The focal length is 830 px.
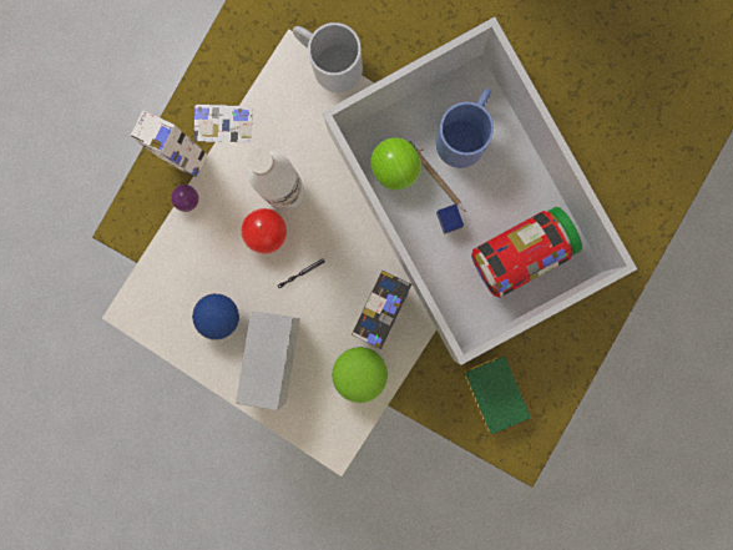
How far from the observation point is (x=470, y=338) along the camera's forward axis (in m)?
1.20

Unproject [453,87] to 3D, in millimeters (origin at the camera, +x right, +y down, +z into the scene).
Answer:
(126, -273, 1219)

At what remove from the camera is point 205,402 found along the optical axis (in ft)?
6.18

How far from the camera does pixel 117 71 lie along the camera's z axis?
1930 millimetres

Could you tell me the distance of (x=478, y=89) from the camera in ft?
4.00

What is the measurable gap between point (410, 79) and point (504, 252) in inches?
10.59

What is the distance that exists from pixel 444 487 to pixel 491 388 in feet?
2.50

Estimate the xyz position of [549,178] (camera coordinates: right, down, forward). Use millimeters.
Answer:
(264, -139, 1209)

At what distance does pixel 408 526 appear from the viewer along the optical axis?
1858 millimetres

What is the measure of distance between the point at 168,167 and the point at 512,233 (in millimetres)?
512

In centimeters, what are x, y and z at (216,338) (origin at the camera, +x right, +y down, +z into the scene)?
(-21.2, 9.0, 116.7)

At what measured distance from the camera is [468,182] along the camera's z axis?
3.974 feet

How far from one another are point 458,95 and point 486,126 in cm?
9.2

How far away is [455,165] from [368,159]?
12.8 centimetres

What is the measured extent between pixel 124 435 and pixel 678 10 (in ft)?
4.67

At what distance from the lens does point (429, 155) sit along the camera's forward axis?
1215 millimetres

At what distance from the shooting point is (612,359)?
1.87m

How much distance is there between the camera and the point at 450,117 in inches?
46.23
